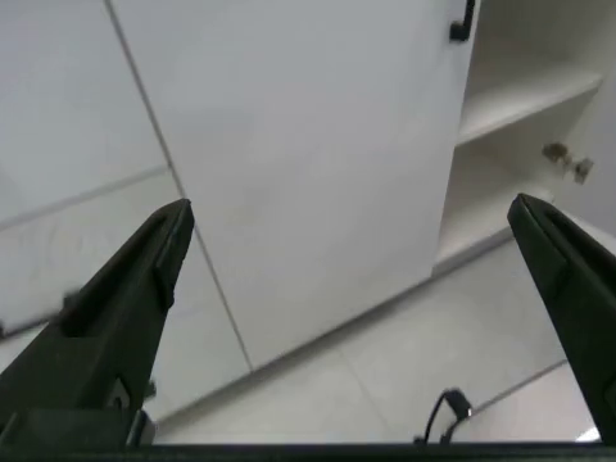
Input: how far apart the surface at (257, 182) and the surface at (390, 232)
Output: 10.6 inches
Input: In terms of depth, which comes first from the camera: the surface at (484, 167) or the surface at (474, 340)?
Output: the surface at (474, 340)
Input: Camera distance of the surface at (359, 345)?
Output: 33.5 inches
Input: What's the depth of the surface at (390, 232) in this frame?
Output: 26.4 inches
Input: Camera distance of the surface at (257, 182)?
Output: 19.3 inches
Input: Which one is more in the foreground, the surface at (404, 104) or the surface at (202, 91)?
Output: the surface at (202, 91)
